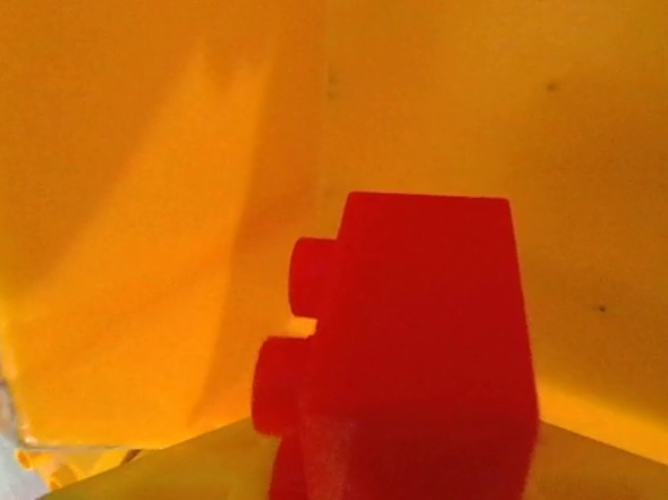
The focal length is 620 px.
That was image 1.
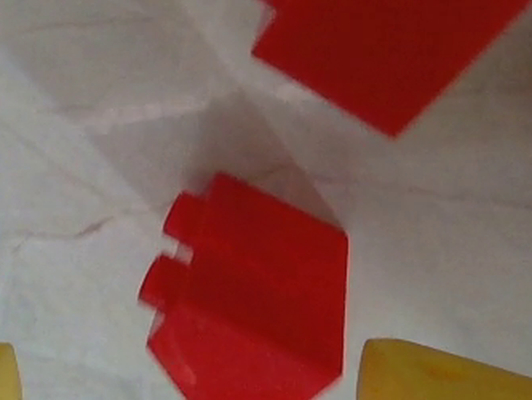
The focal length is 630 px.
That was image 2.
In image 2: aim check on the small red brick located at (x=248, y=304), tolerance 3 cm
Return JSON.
{"result": true}
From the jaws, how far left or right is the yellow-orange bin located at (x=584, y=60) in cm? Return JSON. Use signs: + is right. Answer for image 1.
{"right_cm": 3}
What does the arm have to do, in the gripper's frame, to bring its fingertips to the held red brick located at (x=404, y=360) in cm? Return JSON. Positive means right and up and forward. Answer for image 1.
{"right_cm": 0, "up_cm": 4, "forward_cm": -2}
